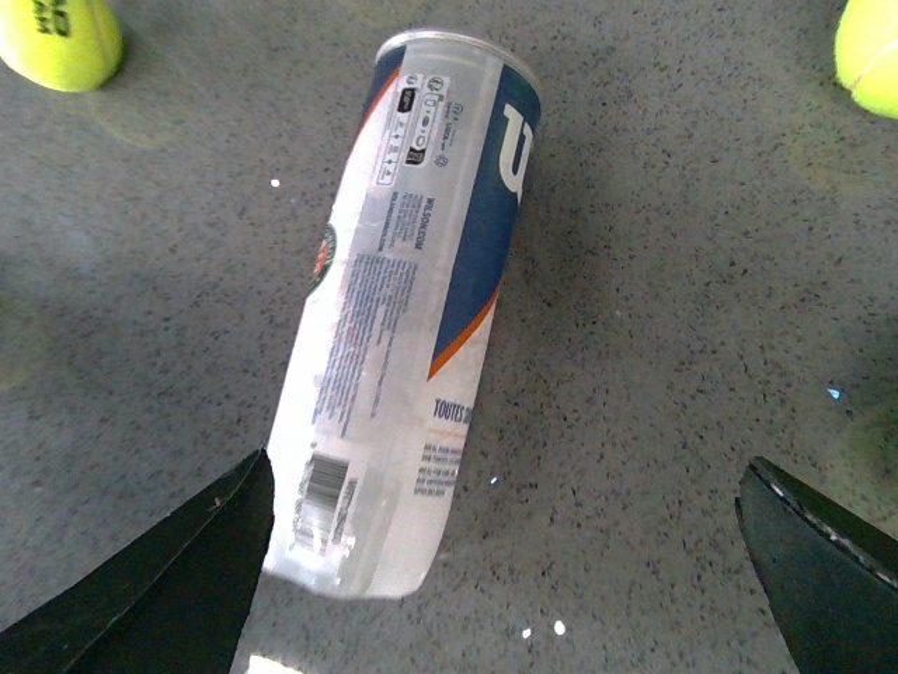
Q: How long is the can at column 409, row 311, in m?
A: 0.205 meters.
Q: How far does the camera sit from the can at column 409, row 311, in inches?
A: 7.6 inches.
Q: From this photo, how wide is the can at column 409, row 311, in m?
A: 0.070 meters.
